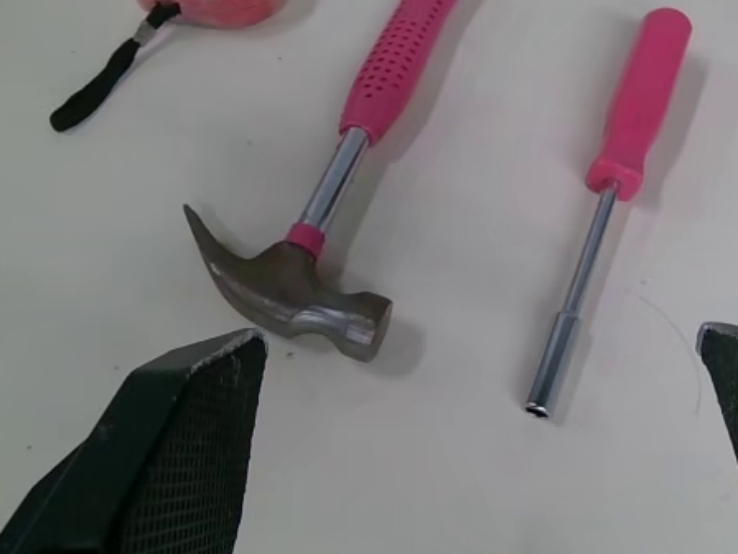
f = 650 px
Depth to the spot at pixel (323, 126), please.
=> Roughly 24.1 cm from the viewpoint.
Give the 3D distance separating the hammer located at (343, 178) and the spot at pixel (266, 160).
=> About 3.2 cm apart.
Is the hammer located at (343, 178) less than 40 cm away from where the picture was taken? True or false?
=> True
